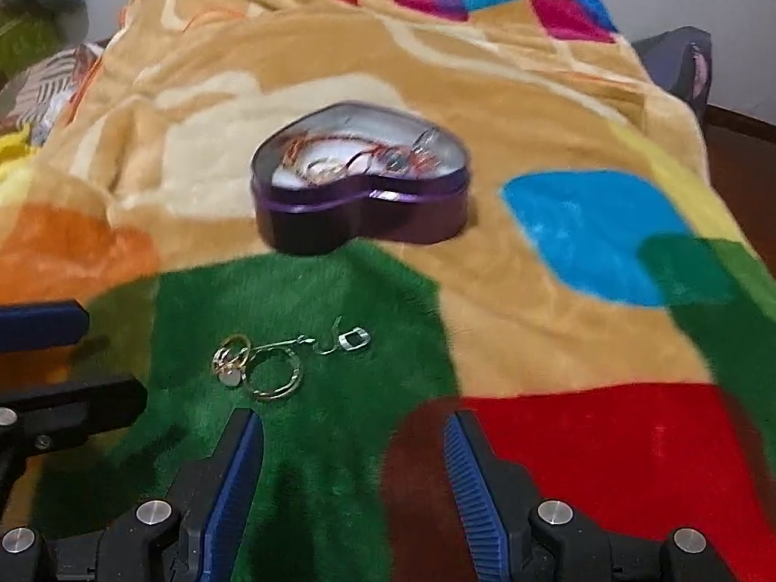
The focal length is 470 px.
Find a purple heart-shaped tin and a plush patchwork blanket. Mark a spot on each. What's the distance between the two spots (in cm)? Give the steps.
Purple heart-shaped tin: at (363, 188), depth ≈ 19.5 cm
Plush patchwork blanket: at (592, 291), depth ≈ 17.8 cm
Offset in the image plane ≈ 10.5 cm
Depth offset = 19.5 - 17.8 = 1.7 cm
Straight-line distance = √(offset in the image plane² + depth offset²) = √(10.5² + 1.7²) = 10.6 cm
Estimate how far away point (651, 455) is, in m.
0.126
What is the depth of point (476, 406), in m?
0.151
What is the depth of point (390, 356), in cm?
16.8
